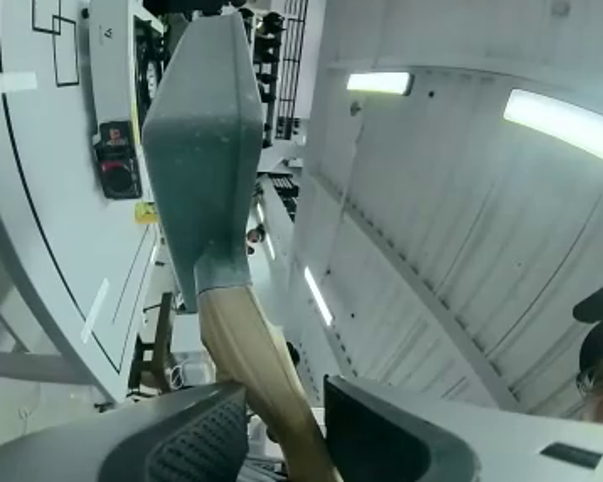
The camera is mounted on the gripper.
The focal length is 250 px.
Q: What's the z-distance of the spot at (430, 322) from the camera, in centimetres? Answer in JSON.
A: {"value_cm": 204.2}
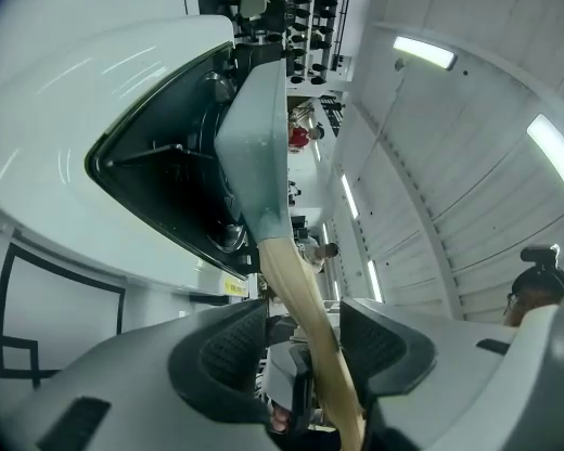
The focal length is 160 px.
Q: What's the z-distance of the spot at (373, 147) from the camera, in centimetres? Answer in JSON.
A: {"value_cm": 270.6}
